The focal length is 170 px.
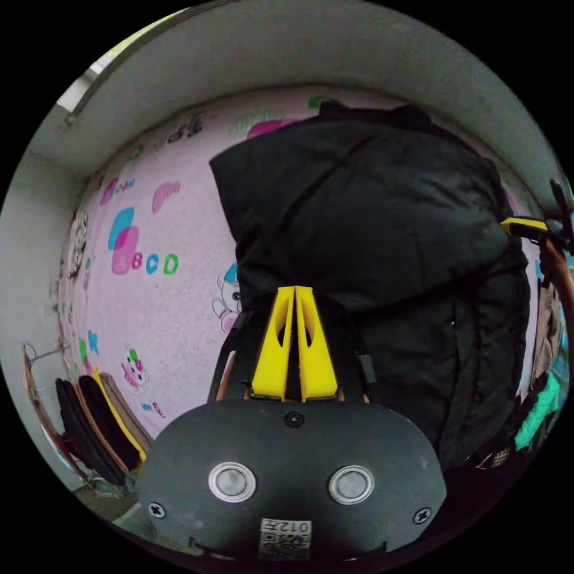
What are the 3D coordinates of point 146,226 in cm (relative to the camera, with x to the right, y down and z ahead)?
(-25.6, -11.7, 22.6)

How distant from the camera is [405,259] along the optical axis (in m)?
0.12

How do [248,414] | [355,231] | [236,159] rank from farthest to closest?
1. [236,159]
2. [355,231]
3. [248,414]

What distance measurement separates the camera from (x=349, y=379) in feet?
0.21

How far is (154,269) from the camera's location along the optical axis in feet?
0.70

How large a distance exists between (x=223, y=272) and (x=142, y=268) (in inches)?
6.76

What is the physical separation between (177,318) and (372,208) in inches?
10.36

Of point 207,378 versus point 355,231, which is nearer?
point 355,231

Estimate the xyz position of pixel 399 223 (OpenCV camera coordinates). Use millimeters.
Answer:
(97, -59, 122)

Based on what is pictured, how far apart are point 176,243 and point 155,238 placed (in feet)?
0.19

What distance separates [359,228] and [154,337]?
30.5cm

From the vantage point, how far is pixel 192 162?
0.23 m

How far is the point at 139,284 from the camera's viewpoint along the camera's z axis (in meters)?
0.22

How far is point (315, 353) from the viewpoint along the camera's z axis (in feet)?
0.25

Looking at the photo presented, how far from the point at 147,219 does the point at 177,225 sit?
94mm

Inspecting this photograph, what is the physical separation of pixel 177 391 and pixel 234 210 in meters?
0.27

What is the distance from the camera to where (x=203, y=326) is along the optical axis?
0.641 feet

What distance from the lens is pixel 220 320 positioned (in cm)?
19.3

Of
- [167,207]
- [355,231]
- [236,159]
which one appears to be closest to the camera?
[355,231]

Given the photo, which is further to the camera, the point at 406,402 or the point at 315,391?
the point at 406,402

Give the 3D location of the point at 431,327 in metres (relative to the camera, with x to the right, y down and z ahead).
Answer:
(0.142, 0.036, 0.127)

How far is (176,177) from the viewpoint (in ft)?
0.74
